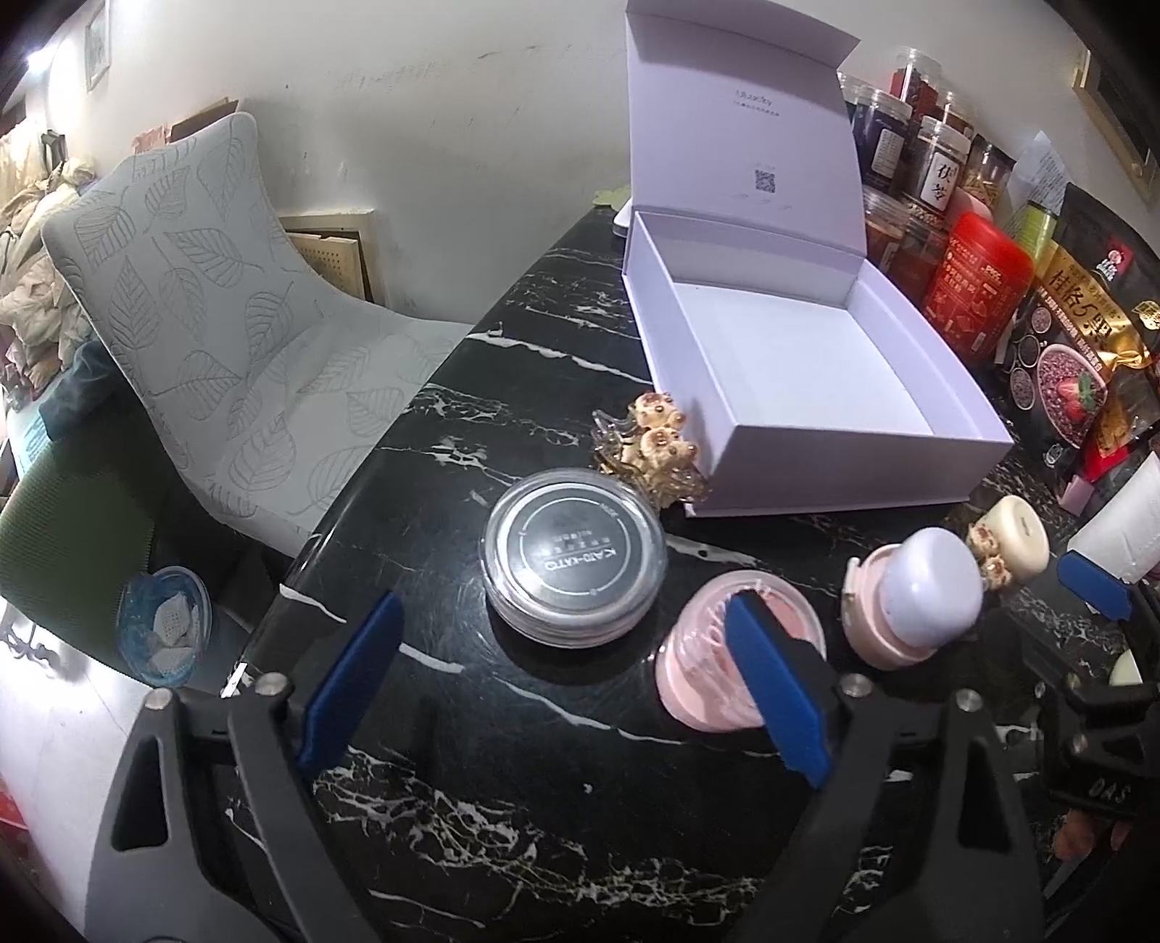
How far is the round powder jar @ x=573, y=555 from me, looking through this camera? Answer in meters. 0.148 meters, roughly.
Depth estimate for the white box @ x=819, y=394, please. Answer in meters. Close to 0.255 meters.
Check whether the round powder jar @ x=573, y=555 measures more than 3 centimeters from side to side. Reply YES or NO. YES
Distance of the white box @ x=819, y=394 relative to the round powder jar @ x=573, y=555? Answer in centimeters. Somewhere around 20.9 centimeters.
